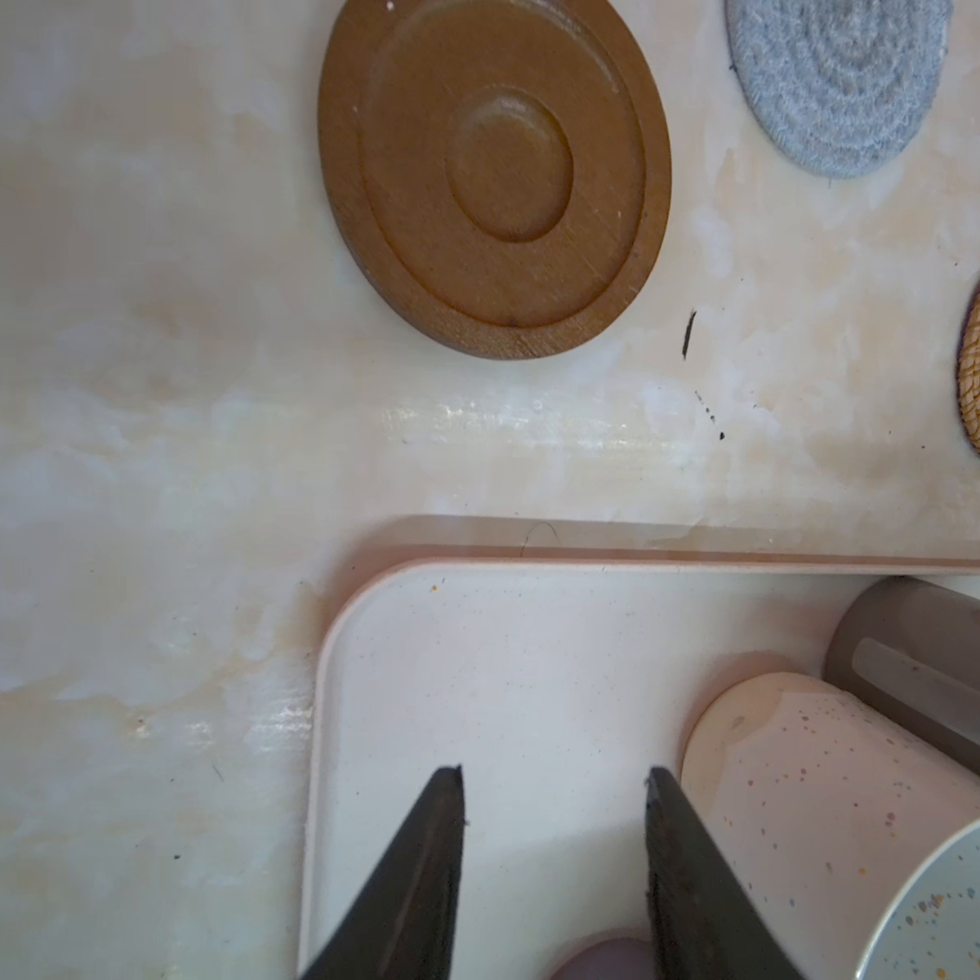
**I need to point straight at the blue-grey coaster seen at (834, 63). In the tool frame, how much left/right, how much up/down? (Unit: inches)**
Right 4.2 in, then up 5.0 in.

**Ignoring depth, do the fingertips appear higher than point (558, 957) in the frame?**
Yes.

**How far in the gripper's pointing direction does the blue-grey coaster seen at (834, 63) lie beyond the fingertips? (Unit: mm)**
Around 183 mm.

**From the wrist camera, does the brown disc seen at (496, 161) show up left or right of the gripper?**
Left.

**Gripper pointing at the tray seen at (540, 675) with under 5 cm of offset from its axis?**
No.

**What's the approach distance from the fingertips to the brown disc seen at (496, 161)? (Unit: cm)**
Around 12.9 cm.

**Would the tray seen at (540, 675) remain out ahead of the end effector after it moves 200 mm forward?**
No.

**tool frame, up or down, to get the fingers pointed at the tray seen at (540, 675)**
Down.

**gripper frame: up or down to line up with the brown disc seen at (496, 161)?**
Up.

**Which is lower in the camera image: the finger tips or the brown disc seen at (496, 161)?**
The finger tips.

